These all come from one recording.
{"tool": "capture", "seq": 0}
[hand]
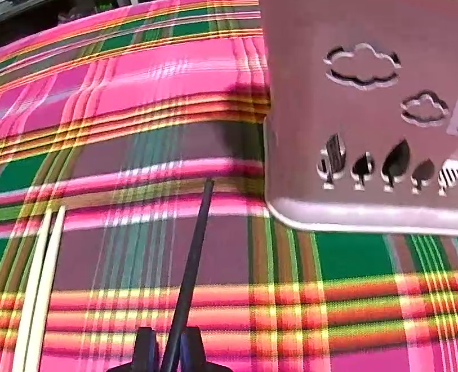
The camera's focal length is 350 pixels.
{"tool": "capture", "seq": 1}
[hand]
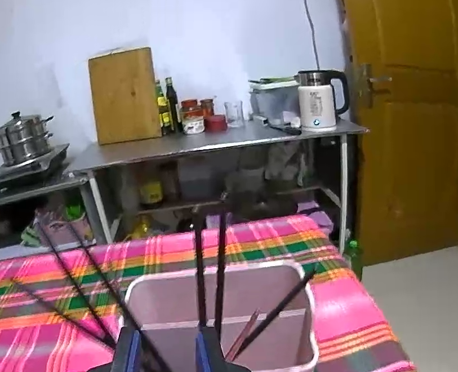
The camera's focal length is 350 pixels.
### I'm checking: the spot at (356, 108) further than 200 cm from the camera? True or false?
False

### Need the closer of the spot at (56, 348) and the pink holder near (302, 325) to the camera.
The pink holder near (302, 325)

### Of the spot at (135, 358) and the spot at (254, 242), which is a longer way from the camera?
The spot at (254, 242)

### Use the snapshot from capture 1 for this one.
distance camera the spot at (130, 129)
Approximately 159.8 cm

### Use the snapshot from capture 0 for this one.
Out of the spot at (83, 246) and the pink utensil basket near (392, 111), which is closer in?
The pink utensil basket near (392, 111)

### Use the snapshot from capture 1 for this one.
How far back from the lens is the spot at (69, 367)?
Approximately 35.0 cm

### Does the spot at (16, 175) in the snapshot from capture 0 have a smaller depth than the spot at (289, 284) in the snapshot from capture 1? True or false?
True

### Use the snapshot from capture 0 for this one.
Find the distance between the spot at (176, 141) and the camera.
Approximately 20.7 cm

